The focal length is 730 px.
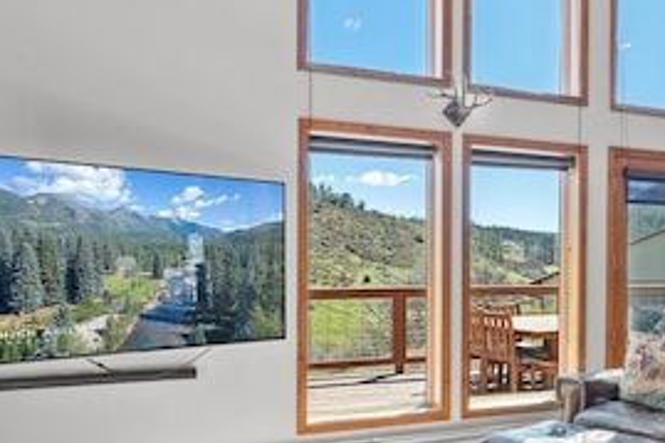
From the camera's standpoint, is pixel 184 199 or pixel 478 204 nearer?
pixel 184 199

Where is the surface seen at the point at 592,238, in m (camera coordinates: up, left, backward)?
(-0.12, -1.78, -4.78)

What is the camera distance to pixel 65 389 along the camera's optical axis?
377cm

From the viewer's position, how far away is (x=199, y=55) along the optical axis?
4113 millimetres

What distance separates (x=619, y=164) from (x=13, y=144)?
12.1ft

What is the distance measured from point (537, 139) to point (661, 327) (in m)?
1.54

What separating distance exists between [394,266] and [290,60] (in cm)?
137

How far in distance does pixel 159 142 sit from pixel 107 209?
0.48m

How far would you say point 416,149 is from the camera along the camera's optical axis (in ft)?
14.9

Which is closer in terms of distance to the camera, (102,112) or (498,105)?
(102,112)

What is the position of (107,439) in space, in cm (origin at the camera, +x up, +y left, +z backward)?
(-112, 112, -383)

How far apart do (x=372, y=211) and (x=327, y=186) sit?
12.8 inches

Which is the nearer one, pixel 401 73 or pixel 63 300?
pixel 63 300

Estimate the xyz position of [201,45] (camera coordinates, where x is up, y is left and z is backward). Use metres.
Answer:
(0.92, 0.67, -4.12)

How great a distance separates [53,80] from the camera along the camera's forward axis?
12.7 feet

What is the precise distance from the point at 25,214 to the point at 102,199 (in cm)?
33

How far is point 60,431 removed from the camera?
3769 mm

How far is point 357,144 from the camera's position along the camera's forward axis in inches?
175

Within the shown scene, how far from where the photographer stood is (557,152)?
4.77 m

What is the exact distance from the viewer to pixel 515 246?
15.6 ft

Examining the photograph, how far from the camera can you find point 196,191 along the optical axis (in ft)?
12.9
